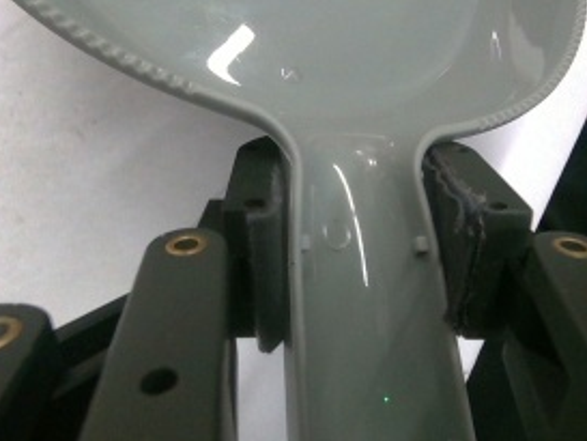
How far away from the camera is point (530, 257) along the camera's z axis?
0.257ft

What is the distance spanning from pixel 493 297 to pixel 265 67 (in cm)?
7.9

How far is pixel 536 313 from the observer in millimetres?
73

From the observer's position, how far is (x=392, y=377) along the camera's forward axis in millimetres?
81

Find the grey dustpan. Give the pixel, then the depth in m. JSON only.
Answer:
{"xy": [351, 91], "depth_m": 0.127}

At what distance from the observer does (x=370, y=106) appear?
0.405 ft

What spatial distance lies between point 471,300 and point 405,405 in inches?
0.88

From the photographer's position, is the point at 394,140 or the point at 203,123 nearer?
the point at 394,140

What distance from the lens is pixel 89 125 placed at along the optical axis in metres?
0.16

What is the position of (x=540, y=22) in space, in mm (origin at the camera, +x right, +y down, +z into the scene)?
(77, -62, 140)

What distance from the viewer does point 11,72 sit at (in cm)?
16.0

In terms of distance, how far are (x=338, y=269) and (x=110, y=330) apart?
0.04m

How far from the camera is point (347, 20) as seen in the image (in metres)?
0.13

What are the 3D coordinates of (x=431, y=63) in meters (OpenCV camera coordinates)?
(0.041, -0.047, 0.137)

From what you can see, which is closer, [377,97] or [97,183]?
[377,97]

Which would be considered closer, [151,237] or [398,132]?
[398,132]

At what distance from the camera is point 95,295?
14.2 centimetres

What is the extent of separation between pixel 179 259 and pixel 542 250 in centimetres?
6.0
